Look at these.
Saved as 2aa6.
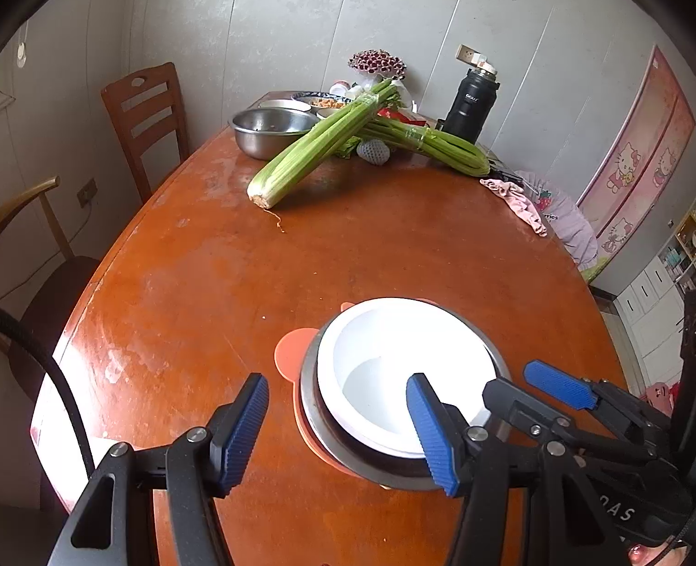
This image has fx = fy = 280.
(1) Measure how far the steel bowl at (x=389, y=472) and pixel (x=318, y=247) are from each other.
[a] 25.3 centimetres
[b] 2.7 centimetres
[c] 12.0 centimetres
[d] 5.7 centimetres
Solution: a
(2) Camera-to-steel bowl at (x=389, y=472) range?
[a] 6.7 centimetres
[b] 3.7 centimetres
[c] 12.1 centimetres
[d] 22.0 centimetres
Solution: c
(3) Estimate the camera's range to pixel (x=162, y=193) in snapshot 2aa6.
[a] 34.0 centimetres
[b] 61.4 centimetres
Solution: a
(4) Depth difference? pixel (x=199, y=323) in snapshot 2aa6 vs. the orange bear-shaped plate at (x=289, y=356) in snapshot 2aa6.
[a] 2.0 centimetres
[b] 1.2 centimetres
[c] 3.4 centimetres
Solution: c
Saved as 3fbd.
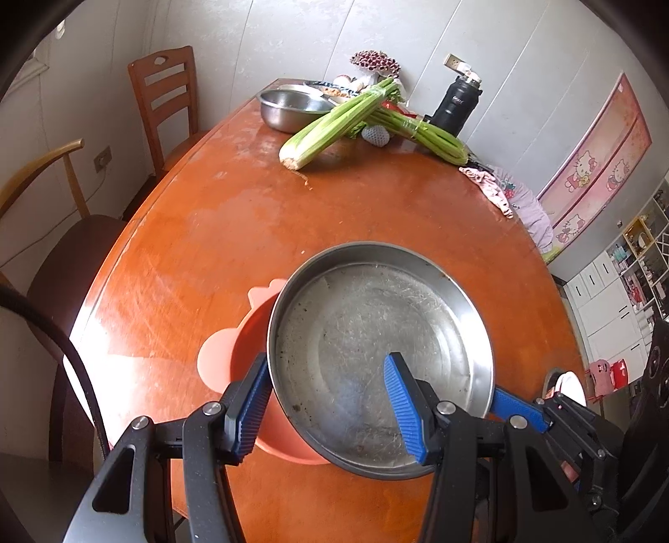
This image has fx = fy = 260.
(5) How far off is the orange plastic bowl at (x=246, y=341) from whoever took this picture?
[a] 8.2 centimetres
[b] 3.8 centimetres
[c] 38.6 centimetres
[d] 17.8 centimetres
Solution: d
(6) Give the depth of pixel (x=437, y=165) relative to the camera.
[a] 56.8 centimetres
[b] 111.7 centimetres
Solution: a
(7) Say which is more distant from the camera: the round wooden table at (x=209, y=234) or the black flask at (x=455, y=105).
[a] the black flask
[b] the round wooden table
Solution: a
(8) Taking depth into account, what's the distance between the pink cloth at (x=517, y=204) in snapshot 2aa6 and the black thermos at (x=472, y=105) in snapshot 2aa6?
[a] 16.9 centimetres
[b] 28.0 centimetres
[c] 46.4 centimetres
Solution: b
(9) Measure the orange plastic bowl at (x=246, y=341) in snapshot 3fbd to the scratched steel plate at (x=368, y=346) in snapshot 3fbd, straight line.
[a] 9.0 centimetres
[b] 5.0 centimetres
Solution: a
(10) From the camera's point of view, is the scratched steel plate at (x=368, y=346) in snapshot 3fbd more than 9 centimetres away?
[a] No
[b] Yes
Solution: b
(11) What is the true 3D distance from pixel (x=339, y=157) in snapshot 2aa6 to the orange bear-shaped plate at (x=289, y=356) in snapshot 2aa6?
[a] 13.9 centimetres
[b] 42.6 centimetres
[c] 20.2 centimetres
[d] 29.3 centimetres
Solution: b
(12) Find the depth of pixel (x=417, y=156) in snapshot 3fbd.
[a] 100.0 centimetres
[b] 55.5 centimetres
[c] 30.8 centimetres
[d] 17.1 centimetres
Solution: b
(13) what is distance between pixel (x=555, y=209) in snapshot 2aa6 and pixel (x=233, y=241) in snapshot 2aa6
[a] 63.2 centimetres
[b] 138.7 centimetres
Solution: b
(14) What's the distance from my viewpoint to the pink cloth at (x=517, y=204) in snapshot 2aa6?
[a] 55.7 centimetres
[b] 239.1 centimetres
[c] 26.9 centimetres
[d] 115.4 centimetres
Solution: a
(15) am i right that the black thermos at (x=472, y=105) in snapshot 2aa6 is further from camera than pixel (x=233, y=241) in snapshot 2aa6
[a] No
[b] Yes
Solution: b
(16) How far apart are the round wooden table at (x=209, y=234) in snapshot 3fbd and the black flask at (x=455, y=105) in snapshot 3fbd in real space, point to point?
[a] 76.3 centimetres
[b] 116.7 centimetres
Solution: a
